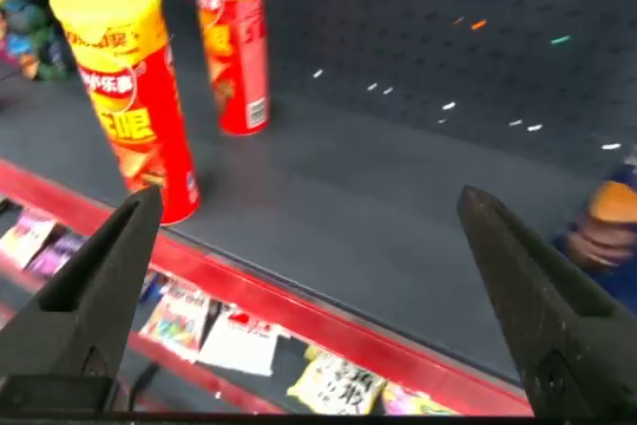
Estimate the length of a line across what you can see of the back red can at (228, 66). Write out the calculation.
Actual size ≈ 6.8 cm
Edges: (207, 68), (267, 64)
Size in the image = √((267 − 207)² + (68 − 64)²) = 60 px
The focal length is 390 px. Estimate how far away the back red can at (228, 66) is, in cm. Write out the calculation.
Depth = focal length × actual size / size in the image = 390 × 6.8 / 60 = 44.2 cm
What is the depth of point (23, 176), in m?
0.451
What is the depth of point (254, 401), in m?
0.687
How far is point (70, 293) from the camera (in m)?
0.081
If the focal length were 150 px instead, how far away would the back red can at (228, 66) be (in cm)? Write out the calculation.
Depth = focal length × actual size / size in the image = 150 × 6.8 / 60 = 17.0 cm
